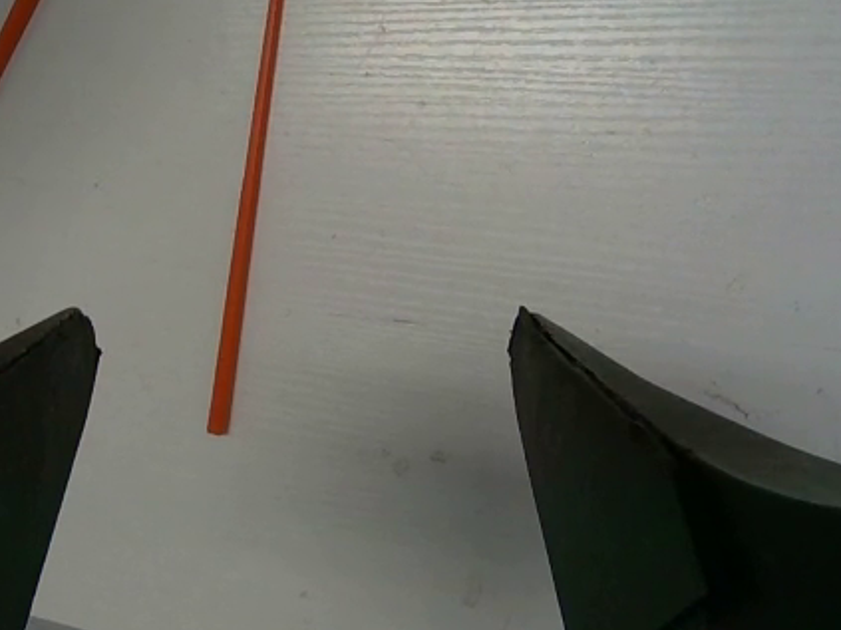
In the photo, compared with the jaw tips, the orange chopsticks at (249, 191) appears higher.
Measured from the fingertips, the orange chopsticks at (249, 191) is 16 centimeters away.
